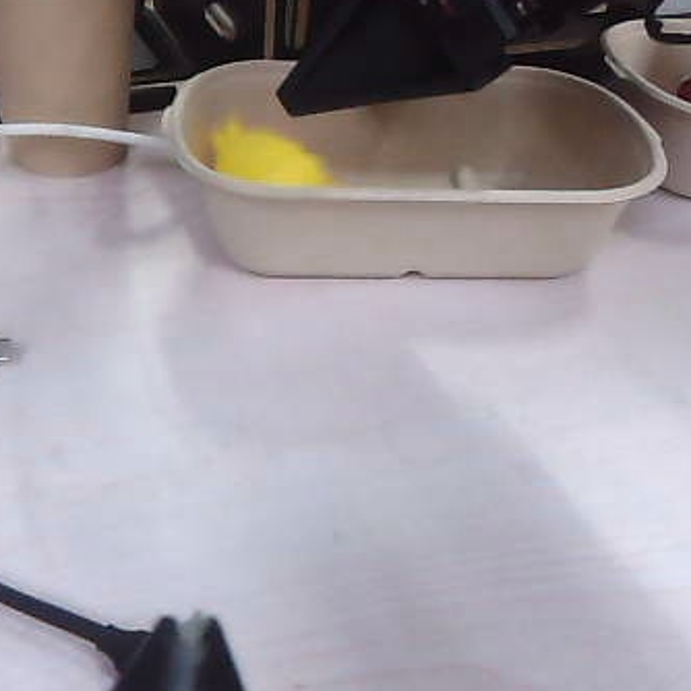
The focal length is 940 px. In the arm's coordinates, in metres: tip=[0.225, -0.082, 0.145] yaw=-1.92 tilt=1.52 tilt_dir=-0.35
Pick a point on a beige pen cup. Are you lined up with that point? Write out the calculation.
Beige pen cup: pixel (52, 32)
Where the gripper would land if lowered vertically: below the picture
Offset right in the picture ≈ -0.083 m
Offset up in the picture ≈ 0.296 m
Picture right, in the arm's axes = (cos(yaw), sin(yaw)) = (cos(-1.92), sin(-1.92)) = (-0.342, -0.940)
Picture up, in the arm's axes = (-sin(yaw), cos(yaw)) = (0.940, -0.342)
Move = offset right × picture right + offset up × picture up = -0.083 × (-0.342, -0.940) + 0.296 × (0.940, -0.342) = (0.307, -0.023) m
Target = tip + move = (0.225, -0.082) + (0.307, -0.023) = (0.532, -0.105) m
Length of the move = √(0.307² + (-0.023)²) = 0.308 m
Lined up (within 0.02 m)? 0.308 ≥ 0.02, so no
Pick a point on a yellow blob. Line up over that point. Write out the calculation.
Yellow blob: pixel (259, 156)
Where the gripper would land if lowered vertically: below the picture
Offset right in the picture ≈ -0.002 m
Offset up in the picture ≈ 0.296 m
Picture right, in the arm's axes = (cos(yaw), sin(yaw)) = (cos(-1.92), sin(-1.92)) = (-0.342, -0.940)
Picture up, in the arm's axes = (-sin(yaw), cos(yaw)) = (0.940, -0.342)
Move = offset right × picture right + offset up × picture up = -0.002 × (-0.342, -0.940) + 0.296 × (0.940, -0.342) = (0.279, -0.099) m
Target = tip + move = (0.225, -0.082) + (0.279, -0.099) = (0.504, -0.181) m
Length of the move = √(0.279² + (-0.099)²) = 0.296 m
Lined up before the move (within 0.02 m)? 0.296 ≥ 0.02, so no
